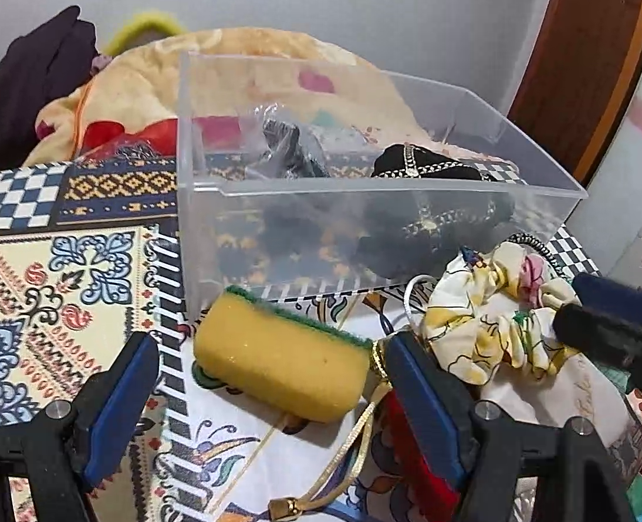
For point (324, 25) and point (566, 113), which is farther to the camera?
point (566, 113)

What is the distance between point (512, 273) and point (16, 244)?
0.903 ft

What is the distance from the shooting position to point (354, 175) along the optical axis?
0.272 meters

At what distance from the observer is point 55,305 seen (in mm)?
141

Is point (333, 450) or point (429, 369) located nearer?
point (429, 369)

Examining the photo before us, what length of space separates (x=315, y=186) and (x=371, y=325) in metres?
0.086

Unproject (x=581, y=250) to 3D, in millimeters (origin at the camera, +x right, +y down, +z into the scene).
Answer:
(264, -6, 293)

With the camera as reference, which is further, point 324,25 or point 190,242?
point 324,25

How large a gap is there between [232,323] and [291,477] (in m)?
0.065

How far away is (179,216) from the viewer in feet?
0.372

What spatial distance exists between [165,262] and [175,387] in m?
0.072

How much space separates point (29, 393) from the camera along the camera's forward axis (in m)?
0.109

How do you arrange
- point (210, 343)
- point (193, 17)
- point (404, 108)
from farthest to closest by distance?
point (193, 17) > point (404, 108) > point (210, 343)

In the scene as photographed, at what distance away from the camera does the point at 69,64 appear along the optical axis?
524 millimetres

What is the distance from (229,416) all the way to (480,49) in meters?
2.242

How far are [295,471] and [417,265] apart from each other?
119 mm

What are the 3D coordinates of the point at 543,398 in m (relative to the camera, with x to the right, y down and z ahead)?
(0.107, 0.065, 0.138)

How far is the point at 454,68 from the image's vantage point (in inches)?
68.70

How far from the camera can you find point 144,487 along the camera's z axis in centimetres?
10.3

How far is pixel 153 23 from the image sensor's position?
107.3 cm

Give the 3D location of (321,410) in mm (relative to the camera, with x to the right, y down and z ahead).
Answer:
(1, 53, 121)

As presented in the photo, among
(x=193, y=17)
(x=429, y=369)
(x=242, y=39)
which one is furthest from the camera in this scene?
(x=193, y=17)

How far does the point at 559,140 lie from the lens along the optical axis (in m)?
1.702
